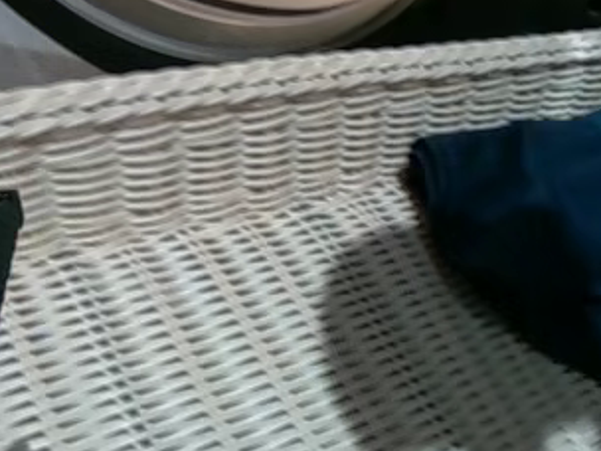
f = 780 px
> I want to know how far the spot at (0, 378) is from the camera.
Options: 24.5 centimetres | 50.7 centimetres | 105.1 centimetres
24.5 centimetres
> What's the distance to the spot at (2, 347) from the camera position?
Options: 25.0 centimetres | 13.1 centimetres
25.0 centimetres
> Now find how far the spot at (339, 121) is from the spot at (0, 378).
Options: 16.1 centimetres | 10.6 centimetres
16.1 centimetres
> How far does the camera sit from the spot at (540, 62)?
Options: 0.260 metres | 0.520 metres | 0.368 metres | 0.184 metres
0.368 metres
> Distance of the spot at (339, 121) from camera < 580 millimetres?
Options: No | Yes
Yes
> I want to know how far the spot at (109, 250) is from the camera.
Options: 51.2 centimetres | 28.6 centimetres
28.6 centimetres
